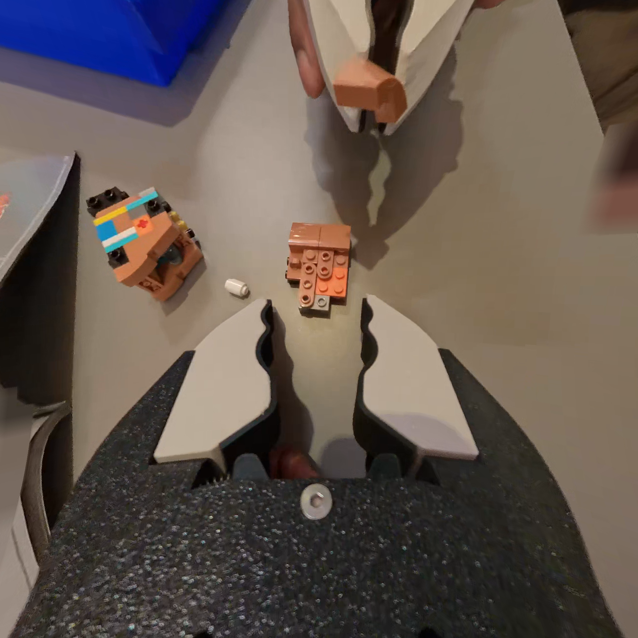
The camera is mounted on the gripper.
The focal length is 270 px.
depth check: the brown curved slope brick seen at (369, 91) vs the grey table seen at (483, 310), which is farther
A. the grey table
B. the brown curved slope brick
A
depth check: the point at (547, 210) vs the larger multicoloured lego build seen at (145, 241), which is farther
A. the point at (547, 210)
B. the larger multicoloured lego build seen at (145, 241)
A
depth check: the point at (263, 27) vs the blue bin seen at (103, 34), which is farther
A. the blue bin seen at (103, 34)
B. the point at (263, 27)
B
